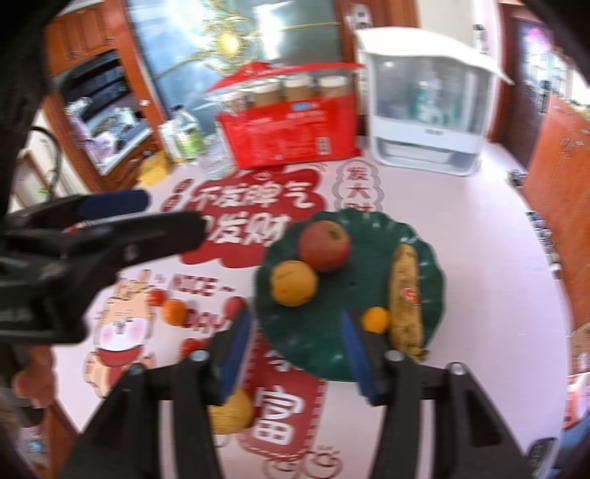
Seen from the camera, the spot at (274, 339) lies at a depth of 23.5 cm.
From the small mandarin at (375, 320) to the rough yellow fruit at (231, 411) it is 17.3 cm.
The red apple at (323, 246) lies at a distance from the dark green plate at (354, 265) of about 6.0 cm.
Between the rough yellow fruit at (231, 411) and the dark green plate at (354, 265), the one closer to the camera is the rough yellow fruit.
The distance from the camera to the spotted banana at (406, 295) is 22.1 cm.
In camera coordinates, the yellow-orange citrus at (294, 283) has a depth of 24.3 cm.
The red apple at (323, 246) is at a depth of 25.9 cm.
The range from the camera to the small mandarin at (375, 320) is 21.9 cm.
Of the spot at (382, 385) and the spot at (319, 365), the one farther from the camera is the spot at (319, 365).
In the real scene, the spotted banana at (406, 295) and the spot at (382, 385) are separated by 18.2 cm, point to point.
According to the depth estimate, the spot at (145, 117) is 55.5 cm from the camera.
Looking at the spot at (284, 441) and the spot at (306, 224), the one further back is the spot at (306, 224).
